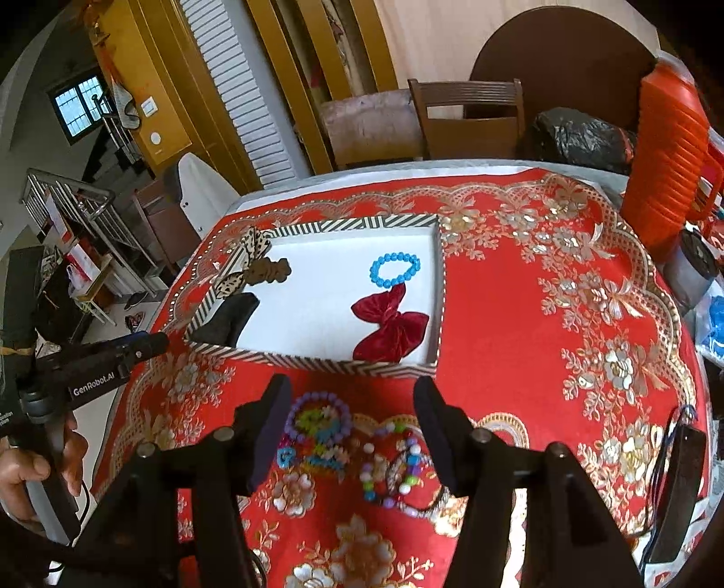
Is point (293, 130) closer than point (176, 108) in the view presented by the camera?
No

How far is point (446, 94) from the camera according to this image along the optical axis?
2.130ft

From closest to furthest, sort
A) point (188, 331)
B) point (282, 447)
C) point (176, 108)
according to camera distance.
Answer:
point (282, 447) → point (188, 331) → point (176, 108)

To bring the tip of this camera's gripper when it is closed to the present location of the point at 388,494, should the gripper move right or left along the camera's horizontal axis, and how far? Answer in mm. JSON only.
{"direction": "right", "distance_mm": 32}

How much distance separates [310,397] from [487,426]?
0.18 m

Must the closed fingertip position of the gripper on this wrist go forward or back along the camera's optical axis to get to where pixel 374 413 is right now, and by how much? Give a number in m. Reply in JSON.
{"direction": "forward", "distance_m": 0.123}

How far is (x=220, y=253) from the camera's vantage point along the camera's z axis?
525mm

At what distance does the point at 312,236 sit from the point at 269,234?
8.0cm

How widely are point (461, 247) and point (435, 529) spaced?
1.115ft

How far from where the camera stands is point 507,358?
246 mm

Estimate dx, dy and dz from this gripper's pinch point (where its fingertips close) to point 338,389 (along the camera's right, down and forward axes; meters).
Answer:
(-0.013, 0.045, 0.147)

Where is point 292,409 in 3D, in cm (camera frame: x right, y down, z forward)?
(-5.9, 10.2, 26.8)

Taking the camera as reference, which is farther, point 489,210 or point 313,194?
point 313,194

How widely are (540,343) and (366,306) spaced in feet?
0.66

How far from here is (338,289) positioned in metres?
0.36

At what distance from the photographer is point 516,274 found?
0.997 ft

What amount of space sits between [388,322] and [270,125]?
1078 mm

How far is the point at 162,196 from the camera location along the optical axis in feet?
2.92

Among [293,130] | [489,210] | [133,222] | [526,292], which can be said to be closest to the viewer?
[526,292]

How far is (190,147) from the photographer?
3.024ft

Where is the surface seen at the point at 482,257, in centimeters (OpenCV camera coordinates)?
(17.7, -6.9, 33.7)

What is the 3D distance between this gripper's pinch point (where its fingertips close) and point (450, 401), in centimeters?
15.2

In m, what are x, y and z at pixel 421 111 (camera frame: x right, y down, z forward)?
(0.232, -0.642, 0.709)

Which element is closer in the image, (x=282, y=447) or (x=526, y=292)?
(x=282, y=447)

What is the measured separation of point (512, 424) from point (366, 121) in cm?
101.8

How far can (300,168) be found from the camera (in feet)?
3.85

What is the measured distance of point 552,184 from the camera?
0.37 m
